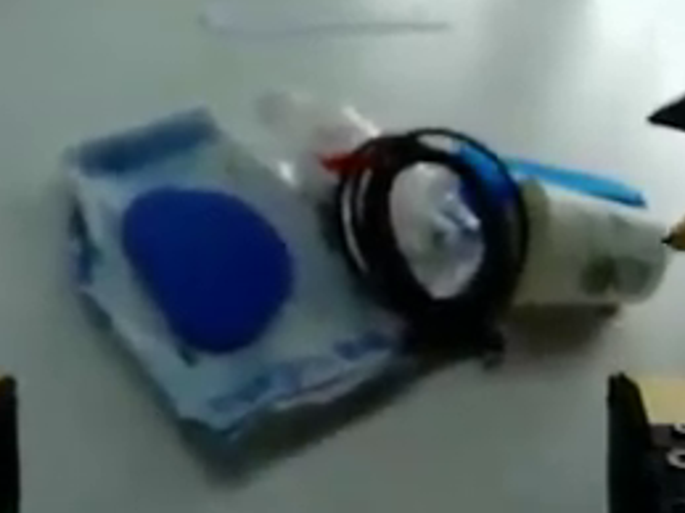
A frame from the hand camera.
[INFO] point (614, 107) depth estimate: 20.7 in
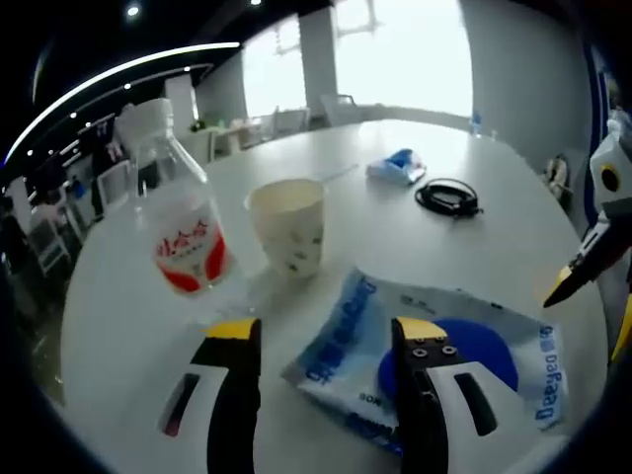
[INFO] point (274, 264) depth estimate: 7.4 in
